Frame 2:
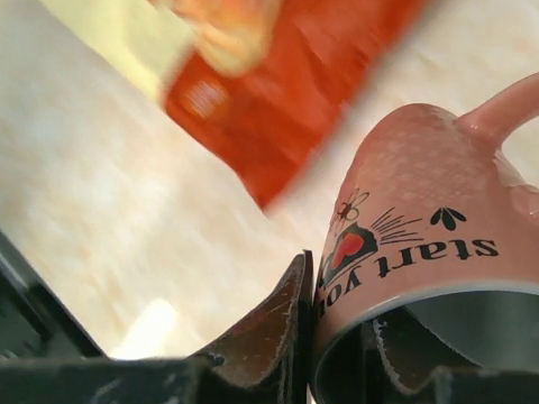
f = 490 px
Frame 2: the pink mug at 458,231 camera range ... 3.6 inches
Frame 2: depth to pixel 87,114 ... 15.1 inches
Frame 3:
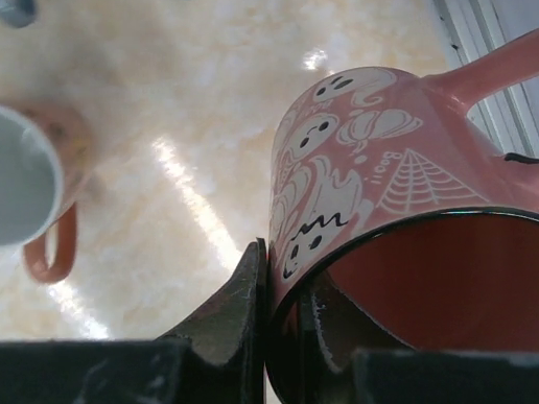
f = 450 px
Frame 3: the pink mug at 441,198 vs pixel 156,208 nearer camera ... the pink mug at 441,198
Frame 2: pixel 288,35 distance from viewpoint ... 11.2 inches
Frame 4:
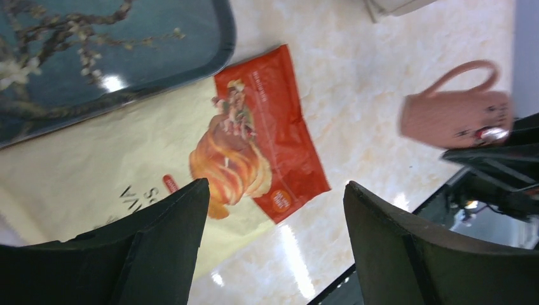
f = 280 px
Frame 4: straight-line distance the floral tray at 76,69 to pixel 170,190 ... 5.0 inches
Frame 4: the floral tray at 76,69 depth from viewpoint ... 8.7 inches
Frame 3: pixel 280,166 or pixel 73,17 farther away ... pixel 73,17
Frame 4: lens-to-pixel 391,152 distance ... 18.7 inches
